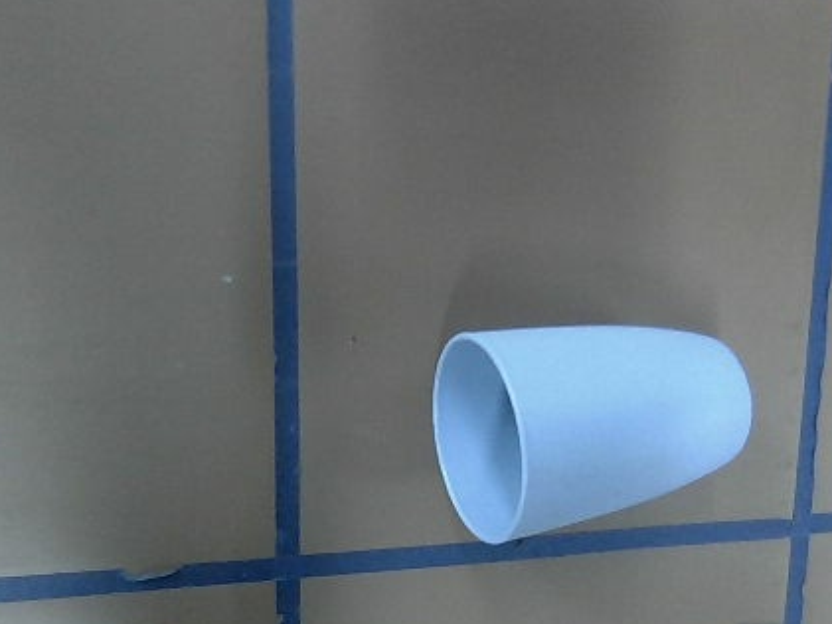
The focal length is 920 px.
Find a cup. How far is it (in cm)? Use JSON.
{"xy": [570, 425], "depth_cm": 30.7}
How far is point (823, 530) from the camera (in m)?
0.420
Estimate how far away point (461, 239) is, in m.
0.362
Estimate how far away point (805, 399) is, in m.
0.410
